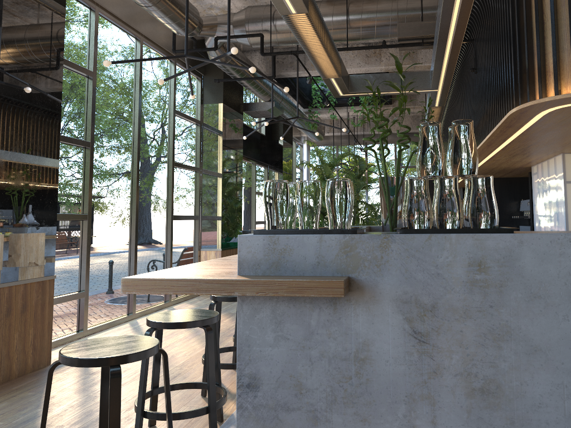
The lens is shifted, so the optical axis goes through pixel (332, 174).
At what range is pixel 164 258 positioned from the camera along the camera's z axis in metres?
7.31

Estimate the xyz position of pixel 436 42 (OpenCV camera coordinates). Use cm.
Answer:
(63, -80, 302)

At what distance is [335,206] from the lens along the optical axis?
1.84 m

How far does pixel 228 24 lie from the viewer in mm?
4807

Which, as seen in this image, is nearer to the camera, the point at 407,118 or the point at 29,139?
the point at 29,139

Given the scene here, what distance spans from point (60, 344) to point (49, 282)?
3.42 ft

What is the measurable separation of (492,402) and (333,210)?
849mm

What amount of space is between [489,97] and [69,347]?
4.14 metres

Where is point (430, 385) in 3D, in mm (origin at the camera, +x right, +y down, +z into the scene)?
(338, 729, 1711)

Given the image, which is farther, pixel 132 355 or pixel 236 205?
pixel 236 205

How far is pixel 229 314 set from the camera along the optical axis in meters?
6.63

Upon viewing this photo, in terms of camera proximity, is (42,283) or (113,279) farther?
(113,279)

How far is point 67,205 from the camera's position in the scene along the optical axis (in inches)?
208

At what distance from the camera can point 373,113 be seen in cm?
399

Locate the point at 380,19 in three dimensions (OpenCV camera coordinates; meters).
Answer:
(0.58, -1.88, 6.02)

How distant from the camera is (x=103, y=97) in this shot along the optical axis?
19.5ft

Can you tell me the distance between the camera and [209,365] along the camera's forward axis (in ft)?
8.98

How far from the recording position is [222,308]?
7.09 metres

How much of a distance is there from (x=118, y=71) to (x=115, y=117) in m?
0.61

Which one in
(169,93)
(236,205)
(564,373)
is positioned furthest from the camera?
(236,205)

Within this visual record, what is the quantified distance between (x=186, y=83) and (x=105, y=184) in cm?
276

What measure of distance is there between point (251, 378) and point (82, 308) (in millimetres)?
4427

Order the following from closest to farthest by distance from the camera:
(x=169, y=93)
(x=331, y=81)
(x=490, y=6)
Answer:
(x=331, y=81) < (x=490, y=6) < (x=169, y=93)
